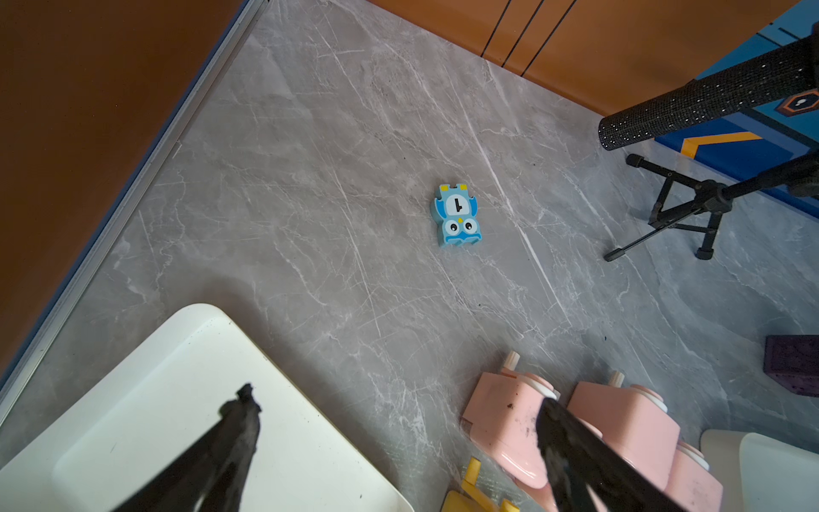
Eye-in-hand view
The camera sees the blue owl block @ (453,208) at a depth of 34 centimetres.
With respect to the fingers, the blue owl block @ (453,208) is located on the right.
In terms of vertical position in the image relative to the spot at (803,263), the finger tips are further down.
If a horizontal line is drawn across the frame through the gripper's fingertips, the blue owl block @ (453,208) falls above it.
